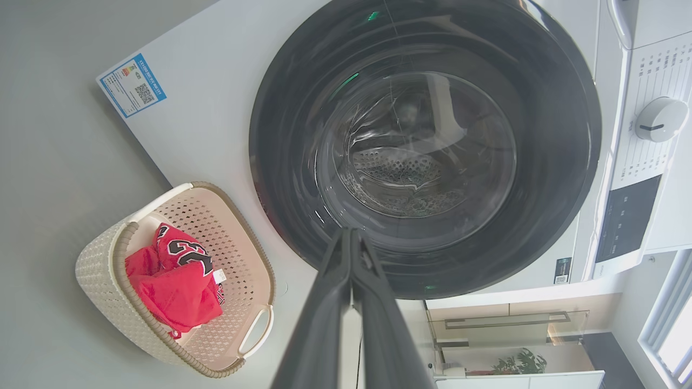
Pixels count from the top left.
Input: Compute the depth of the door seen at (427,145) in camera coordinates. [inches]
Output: approximately 16.5 in
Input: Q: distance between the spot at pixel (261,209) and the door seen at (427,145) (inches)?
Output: approximately 11.7 in
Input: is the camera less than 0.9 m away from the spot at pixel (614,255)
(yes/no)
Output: yes
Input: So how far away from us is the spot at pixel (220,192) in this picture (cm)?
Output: approximately 44.0 cm
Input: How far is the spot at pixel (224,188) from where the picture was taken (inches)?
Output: approximately 17.7 in
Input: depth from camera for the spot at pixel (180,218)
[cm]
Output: approximately 45.4 cm
